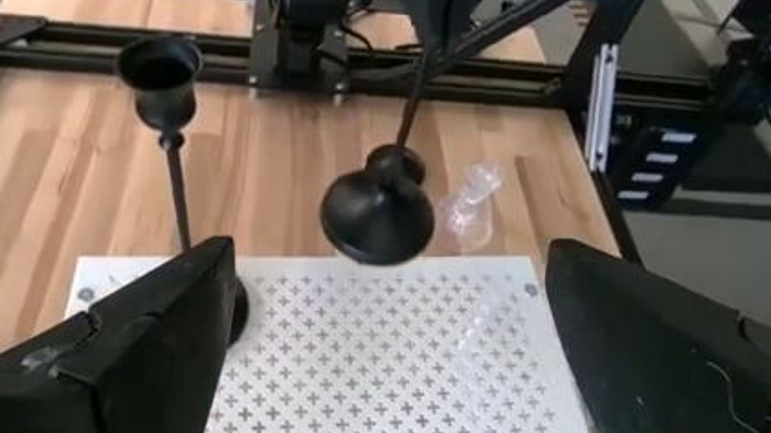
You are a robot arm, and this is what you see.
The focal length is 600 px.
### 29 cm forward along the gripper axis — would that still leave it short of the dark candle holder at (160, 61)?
Nope.

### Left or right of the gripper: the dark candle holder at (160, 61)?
Left.

